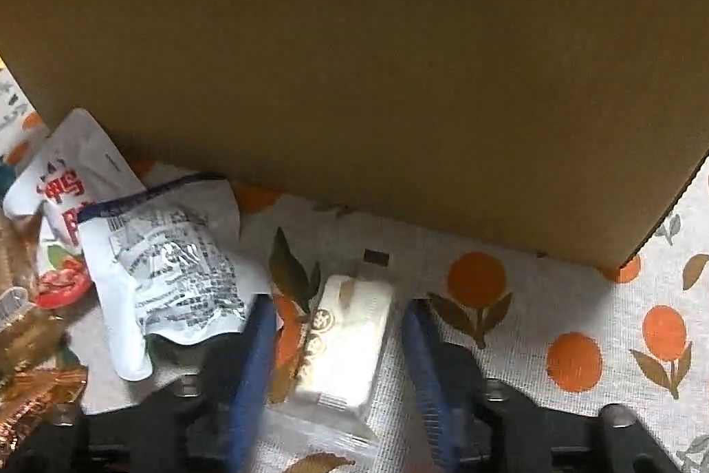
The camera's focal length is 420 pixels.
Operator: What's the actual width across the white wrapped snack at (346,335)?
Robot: 0.022 m
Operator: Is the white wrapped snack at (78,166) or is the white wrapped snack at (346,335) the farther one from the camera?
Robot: The white wrapped snack at (78,166)
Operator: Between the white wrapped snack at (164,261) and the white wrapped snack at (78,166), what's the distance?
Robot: 0.081 m
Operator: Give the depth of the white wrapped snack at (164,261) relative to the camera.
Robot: 0.130 m
